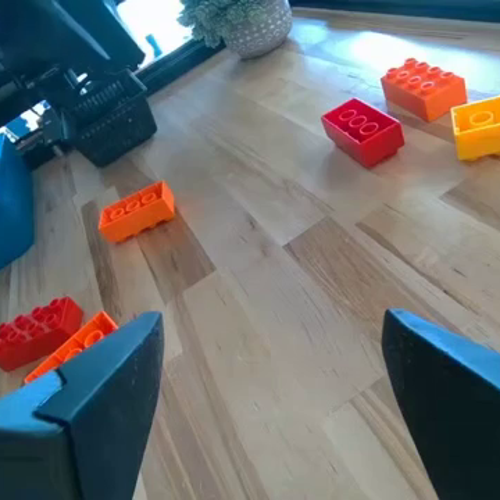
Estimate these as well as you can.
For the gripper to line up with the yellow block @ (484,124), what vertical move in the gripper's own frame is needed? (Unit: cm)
up: 3.2

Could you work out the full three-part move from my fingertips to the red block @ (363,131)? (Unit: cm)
right: 8.1, up: 2.2, forward: 23.7

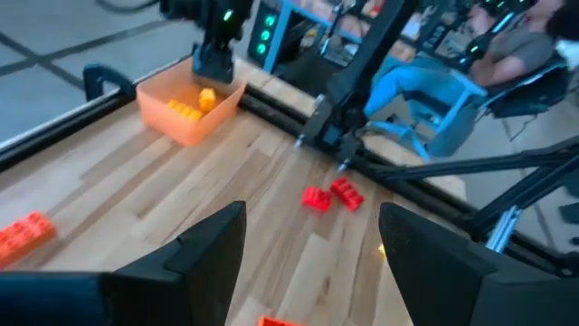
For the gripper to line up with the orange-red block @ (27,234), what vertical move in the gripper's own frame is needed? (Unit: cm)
down: 13.0

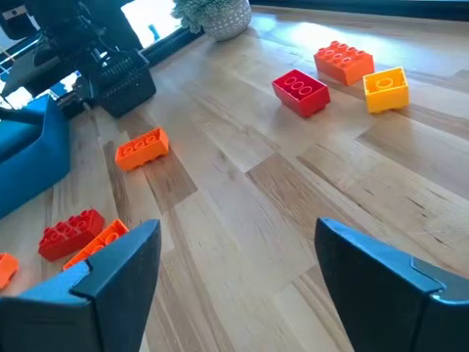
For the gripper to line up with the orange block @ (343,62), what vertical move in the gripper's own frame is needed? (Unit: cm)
up: 5.1

